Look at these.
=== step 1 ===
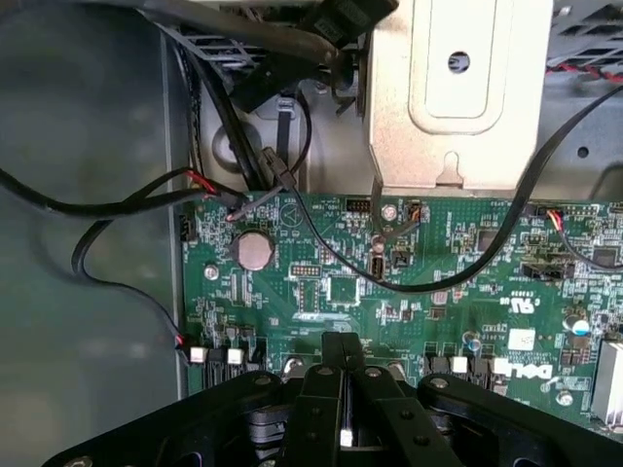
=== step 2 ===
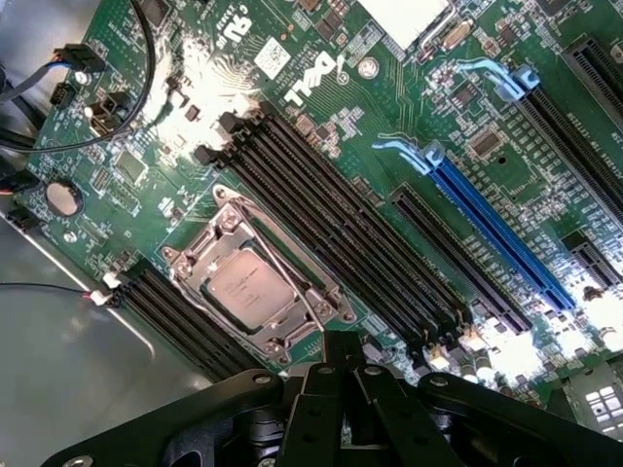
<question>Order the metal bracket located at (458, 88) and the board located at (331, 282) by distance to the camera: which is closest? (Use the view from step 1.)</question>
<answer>Between the metal bracket located at (458, 88) and the board located at (331, 282), the one closer to the camera is the metal bracket.</answer>
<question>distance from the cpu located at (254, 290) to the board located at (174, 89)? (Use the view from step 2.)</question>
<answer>The distance of the cpu located at (254, 290) from the board located at (174, 89) is about 110 mm.</answer>
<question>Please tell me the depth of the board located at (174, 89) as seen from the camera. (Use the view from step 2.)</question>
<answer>Relative to the camera, the board located at (174, 89) sits at a depth of 182 mm.</answer>
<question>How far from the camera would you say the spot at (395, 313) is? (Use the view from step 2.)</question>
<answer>The spot at (395, 313) sits 202 mm from the camera.</answer>
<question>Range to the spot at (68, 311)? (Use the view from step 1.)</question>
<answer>Measured from the camera, the spot at (68, 311) is 127 mm away.</answer>
